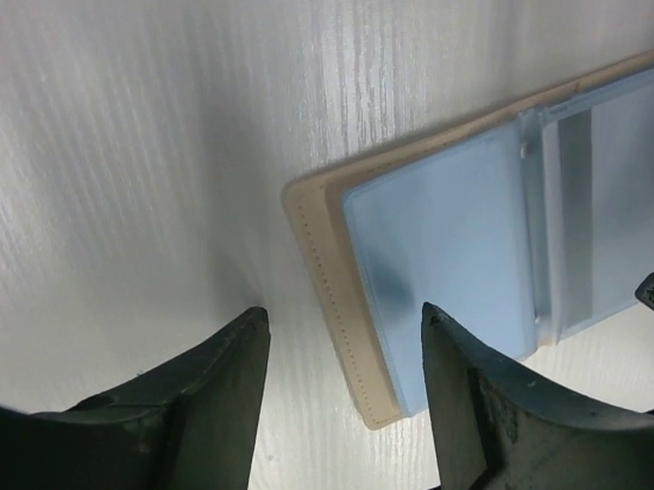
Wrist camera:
Taking the point at (x=519, y=74) as the reference, the point at (x=307, y=410) is farther away by 2.9cm.
The real-world distance between the point at (x=307, y=410) and the point at (x=325, y=180) is approximately 8.8cm.
The distance from the point at (x=440, y=402) to the point at (x=532, y=320) is 9.4cm.
Along the camera's viewing axis, the point at (x=325, y=180) is 13.9cm out.
In this image, the depth of the point at (x=532, y=320) is roughly 18.7cm.
Seen from the camera, the point at (x=440, y=402) lies at a depth of 11.2cm.
The vector from the point at (x=519, y=74) to the point at (x=153, y=337) has a length of 13.9cm.
The point at (x=153, y=337) lies at roughly 14.3cm from the camera.
